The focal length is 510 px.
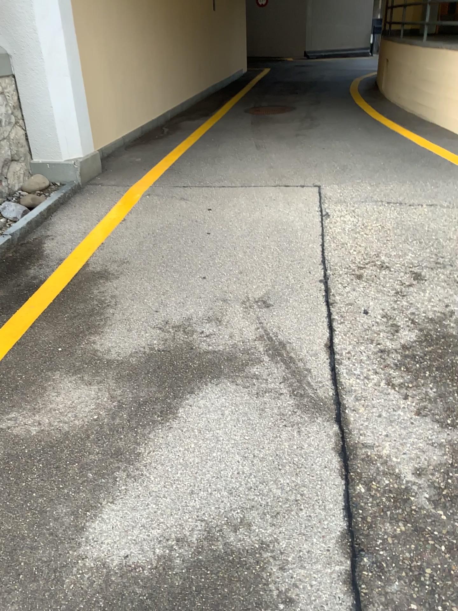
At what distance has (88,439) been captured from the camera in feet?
6.61

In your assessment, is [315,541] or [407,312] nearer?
[315,541]

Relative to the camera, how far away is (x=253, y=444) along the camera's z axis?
6.38 ft

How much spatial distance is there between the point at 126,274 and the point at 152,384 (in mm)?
1121

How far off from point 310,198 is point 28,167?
2481 millimetres

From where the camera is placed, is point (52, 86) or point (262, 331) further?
point (52, 86)

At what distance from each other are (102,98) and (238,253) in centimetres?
253

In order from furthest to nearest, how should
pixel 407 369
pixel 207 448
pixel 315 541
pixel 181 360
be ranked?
pixel 181 360, pixel 407 369, pixel 207 448, pixel 315 541

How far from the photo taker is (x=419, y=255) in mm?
3227

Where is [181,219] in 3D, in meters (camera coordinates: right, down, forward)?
(-0.36, -0.61, 3.88)

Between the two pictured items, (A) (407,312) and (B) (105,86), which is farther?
(B) (105,86)

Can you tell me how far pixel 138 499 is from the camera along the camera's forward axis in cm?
175

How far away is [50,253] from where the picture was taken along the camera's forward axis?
3.51 m

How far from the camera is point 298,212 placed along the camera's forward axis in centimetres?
389

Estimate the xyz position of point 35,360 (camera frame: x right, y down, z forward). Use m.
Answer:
(-0.95, 0.30, 2.50)

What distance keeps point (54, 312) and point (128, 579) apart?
1.70 metres

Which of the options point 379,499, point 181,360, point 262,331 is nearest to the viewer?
point 379,499

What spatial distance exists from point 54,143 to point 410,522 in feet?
13.6

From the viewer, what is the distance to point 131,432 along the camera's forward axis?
203 cm

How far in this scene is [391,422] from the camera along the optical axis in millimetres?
1991

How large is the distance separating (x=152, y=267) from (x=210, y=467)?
5.53 ft

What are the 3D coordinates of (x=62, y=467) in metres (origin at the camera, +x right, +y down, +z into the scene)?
(-0.62, 0.63, 1.90)

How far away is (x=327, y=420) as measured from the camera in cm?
204
